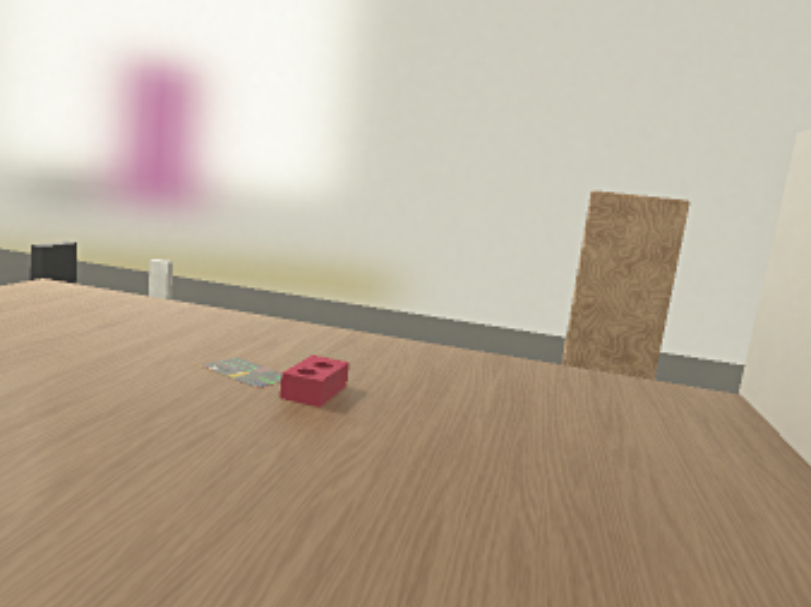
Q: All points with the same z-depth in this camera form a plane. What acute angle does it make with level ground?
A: 79°.
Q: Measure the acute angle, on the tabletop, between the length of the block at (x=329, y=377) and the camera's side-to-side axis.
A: 75°.
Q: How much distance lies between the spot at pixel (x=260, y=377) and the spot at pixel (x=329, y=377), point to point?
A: 8.7 centimetres.
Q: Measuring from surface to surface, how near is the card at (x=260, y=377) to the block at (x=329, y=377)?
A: 1.3 centimetres.
